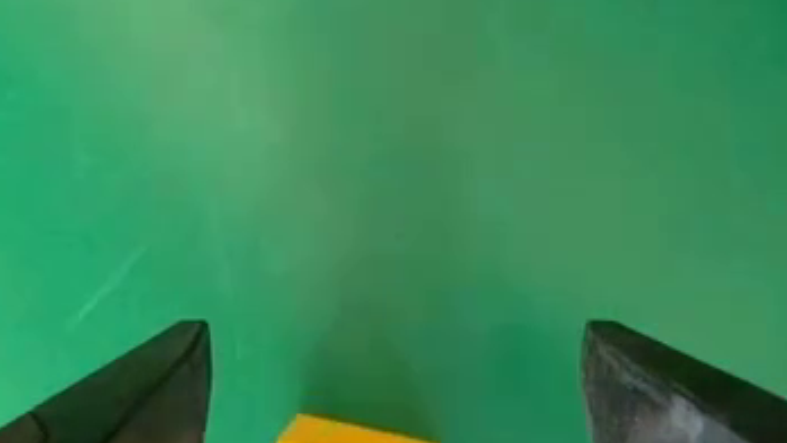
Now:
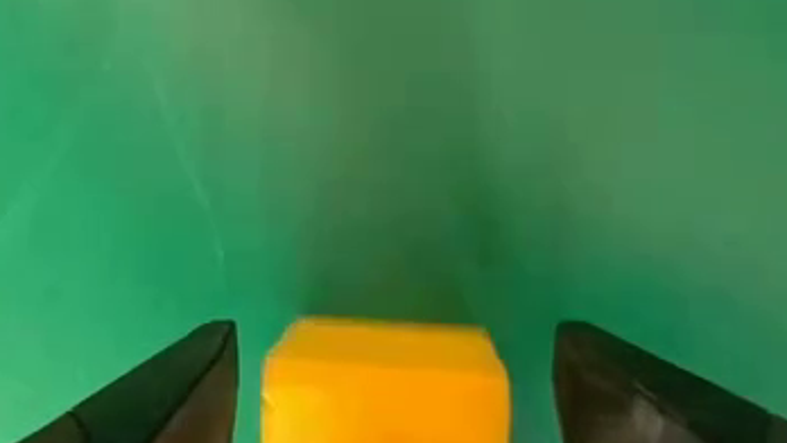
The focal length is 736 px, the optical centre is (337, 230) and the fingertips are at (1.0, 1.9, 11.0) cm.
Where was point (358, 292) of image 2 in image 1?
[349, 406]
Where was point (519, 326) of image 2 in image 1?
[466, 441]
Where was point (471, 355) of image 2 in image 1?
out of view
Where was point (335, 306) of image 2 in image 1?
[330, 410]
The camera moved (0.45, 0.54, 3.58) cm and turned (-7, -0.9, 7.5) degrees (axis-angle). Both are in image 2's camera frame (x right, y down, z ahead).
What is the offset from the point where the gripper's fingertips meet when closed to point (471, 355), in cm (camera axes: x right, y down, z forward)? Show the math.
Match in image 1: out of view, so can't triangulate
Depth ≈ 9.1 cm
Right of the camera = (x − centre x) × depth ÷ focal length = (471 − 337) × 9.1 ÷ 736 = 1.7 cm
Down from the camera = (y − centre y) × depth ÷ focal length = (355 − 230) × 9.1 ÷ 736 = 1.5 cm
Offset = (right, down, depth) − fingertips = (1.7, 1.5, 9.1) − (1.0, 1.9, 11.0) = (0.7, -0.4, -1.9) cm
Between the fingers? yes
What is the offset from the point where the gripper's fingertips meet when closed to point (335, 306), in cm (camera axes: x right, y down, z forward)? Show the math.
Match in image 1: (330, 410)
Lens distortion: small
Corrected for the turn = (330, 410) rotated by (7, 0.9, -7.5) degrees = (359, 316)
Disparity in x = 359 − 335 = 24 px
Pixels from centre = 359 − 337 = 22 px
Depth = (focal length × move right − pixels from centre × move ahead) ÷ disparity = (736 × 0.45 − 22 × 3.58) ÷ 24 = (331.2 − 78.76) ÷ 24 = 252.44 ÷ 24 = 10.5 cm
Right of the camera = (x − centre x) × depth ÷ focal length = (335 − 337) × 10.5 ÷ 736 = 0.0 cm
Down from the camera = (y − centre y) × depth ÷ focal length = (306 − 230) × 10.5 ÷ 736 = 1.1 cm
Offset = (right, down, depth) − fingertips = (0.0, 1.1, 10.5) − (1.0, 1.9, 11.0) = (-1.0, -0.8, -0.5) cm
Between the fingers? yes
